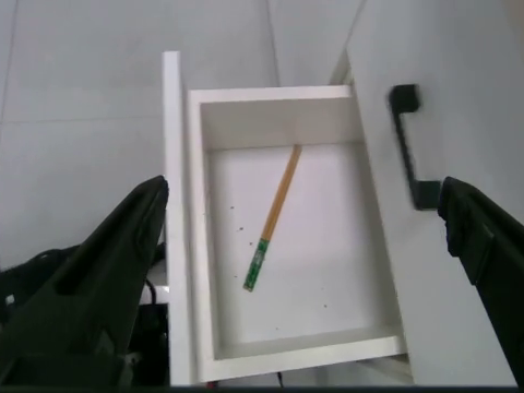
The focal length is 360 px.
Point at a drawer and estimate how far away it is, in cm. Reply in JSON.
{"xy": [318, 318], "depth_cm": 48.2}
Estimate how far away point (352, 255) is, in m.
0.509
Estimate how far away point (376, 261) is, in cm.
50.8
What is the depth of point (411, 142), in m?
0.299
